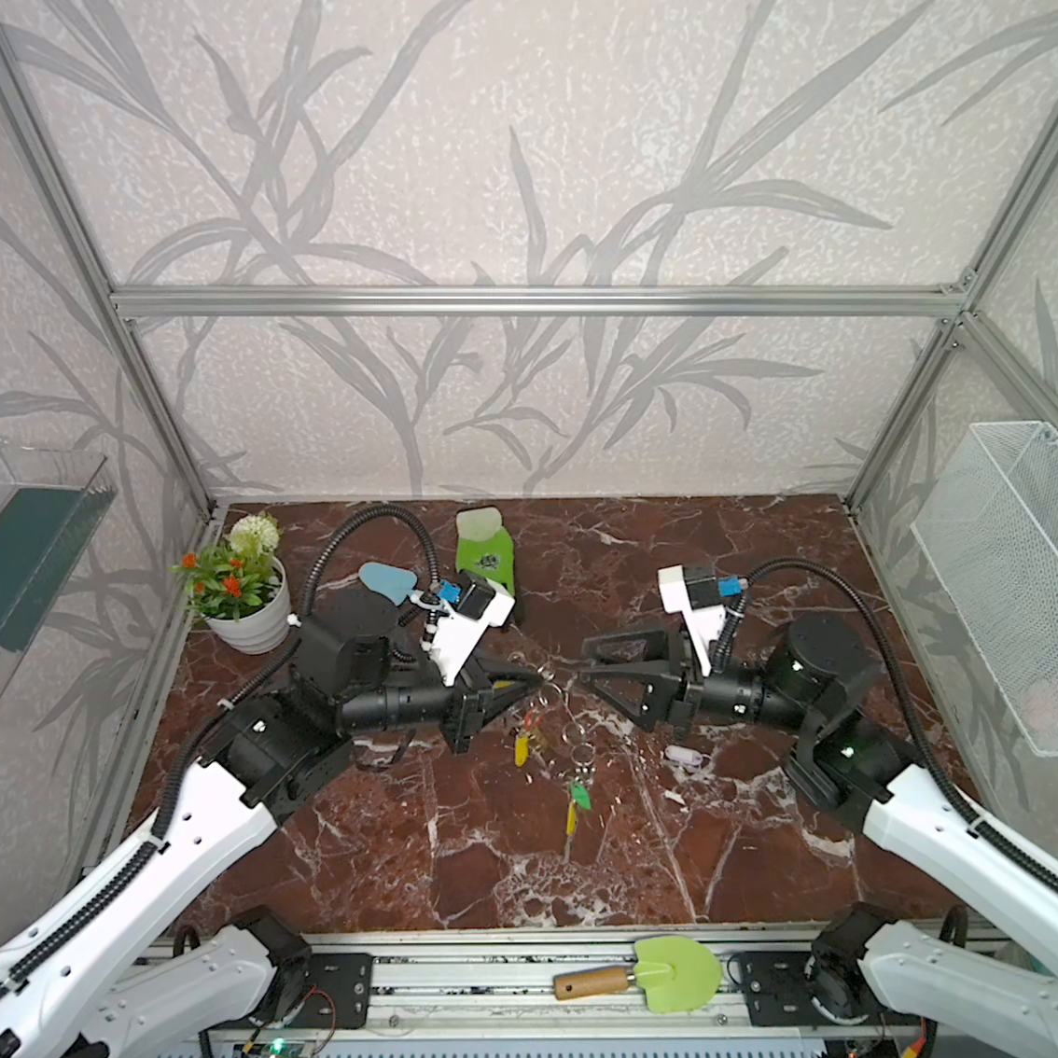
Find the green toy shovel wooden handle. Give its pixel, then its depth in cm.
(678, 975), 75.3 cm
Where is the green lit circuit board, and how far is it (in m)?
(262, 1051), 0.717 m
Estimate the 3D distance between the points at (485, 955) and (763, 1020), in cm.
30.4
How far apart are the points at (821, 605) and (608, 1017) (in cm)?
67.5
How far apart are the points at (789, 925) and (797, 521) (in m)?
0.664
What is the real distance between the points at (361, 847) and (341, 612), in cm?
46.2
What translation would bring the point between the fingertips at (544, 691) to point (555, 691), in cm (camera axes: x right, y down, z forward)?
1.1, 0.2, 0.9
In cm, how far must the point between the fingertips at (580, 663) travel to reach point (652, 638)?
7.0
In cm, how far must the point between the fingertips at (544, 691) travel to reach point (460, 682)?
10.1
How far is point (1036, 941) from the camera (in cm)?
45.4
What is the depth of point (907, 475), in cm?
114.2
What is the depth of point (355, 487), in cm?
126.1
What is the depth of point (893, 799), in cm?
51.7
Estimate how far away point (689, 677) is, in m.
0.580
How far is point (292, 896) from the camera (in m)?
0.821
